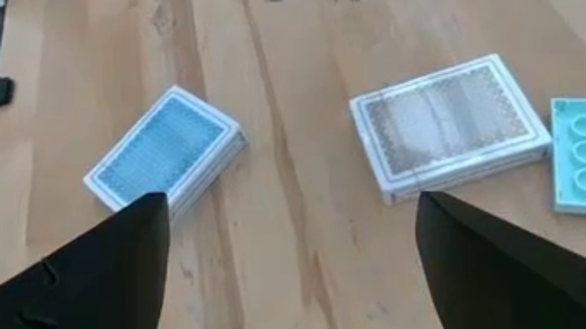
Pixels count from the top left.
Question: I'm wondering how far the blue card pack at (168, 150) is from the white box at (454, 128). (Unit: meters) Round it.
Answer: Best guess: 0.17 meters.

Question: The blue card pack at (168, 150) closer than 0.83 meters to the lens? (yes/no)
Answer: yes

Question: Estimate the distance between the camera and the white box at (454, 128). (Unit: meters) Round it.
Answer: 0.31 meters or so.

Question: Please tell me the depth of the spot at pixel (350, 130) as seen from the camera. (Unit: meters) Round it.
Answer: The camera is 0.35 meters from the spot at pixel (350, 130).

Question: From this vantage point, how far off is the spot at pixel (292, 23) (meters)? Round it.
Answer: Close to 0.41 meters.

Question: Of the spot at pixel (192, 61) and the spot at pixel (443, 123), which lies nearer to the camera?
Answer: The spot at pixel (443, 123).

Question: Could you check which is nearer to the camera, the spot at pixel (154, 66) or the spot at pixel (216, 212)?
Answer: The spot at pixel (216, 212), it seems.

